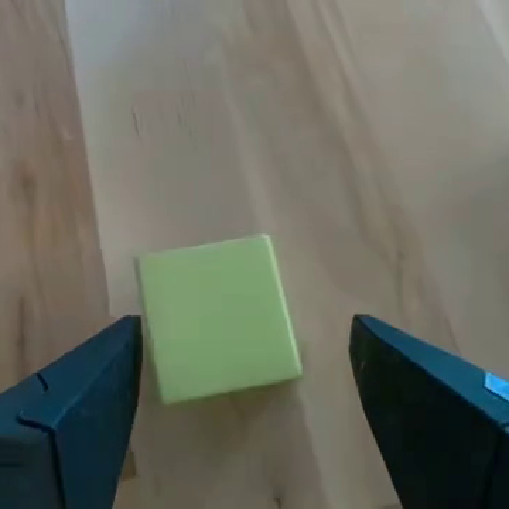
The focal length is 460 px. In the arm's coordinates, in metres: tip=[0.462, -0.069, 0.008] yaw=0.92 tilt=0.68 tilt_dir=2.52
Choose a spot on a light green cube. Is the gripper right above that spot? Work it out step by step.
Light green cube: pixel (217, 318)
Where the gripper would land: (252, 332)
Offset right in the image ~ -0.009 m
Offset up in the image ~ 0.000 m
Image right, in the arm's axes = (cos(yaw), sin(yaw)) = (cos(0.92), sin(0.92)) = (0.606, 0.796)
Image up, in the arm's axes = (-sin(yaw), cos(yaw)) = (-0.796, 0.606)
Move = offset right * image right + offset up * image up = -0.009 * (0.606, 0.796) + 0.000 * (-0.796, 0.606) = (-0.005, -0.007) m
Target = tip + move = (0.462, -0.069) + (-0.005, -0.007) = (0.457, -0.076) m
Length of the move = sqrt((-0.005)**2 + (-0.007)**2) = 0.009 m
Lined up (within 0.02 m)? 0.009 < 0.02, so yes
